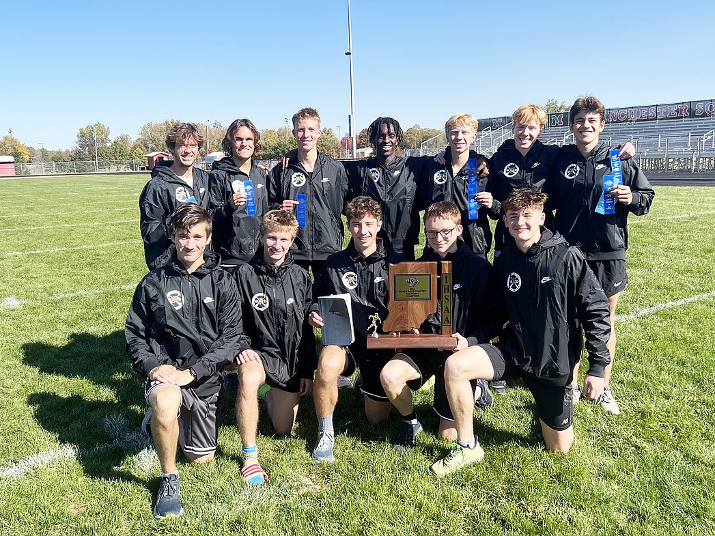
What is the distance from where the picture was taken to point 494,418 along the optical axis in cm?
372

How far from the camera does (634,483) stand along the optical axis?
291 centimetres

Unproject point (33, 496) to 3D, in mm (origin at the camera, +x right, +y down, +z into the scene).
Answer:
(-1823, 1286, 2998)

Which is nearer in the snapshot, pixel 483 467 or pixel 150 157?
pixel 483 467

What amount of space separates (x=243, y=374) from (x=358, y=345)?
819 millimetres

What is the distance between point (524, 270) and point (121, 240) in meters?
10.7

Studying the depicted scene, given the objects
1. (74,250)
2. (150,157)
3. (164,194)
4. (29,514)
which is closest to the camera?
(29,514)

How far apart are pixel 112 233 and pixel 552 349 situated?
12.2 metres

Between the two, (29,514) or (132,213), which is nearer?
(29,514)

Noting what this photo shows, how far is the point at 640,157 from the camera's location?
116 feet

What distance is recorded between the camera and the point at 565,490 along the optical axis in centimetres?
288

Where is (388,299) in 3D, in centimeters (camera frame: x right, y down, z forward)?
(21, 21, 357)

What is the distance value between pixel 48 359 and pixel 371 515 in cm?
374

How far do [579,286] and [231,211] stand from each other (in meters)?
2.60

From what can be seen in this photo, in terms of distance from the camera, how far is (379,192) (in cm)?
438

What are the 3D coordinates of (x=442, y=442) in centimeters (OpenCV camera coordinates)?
(56, 114, 345)

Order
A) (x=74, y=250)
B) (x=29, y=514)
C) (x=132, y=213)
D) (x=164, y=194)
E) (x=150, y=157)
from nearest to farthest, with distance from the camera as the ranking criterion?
(x=29, y=514), (x=164, y=194), (x=74, y=250), (x=132, y=213), (x=150, y=157)

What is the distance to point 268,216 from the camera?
354cm

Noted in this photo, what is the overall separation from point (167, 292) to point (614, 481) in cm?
281

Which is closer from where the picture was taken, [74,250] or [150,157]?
[74,250]

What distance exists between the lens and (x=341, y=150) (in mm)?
75912

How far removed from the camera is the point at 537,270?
3134mm

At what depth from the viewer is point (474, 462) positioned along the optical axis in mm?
3180
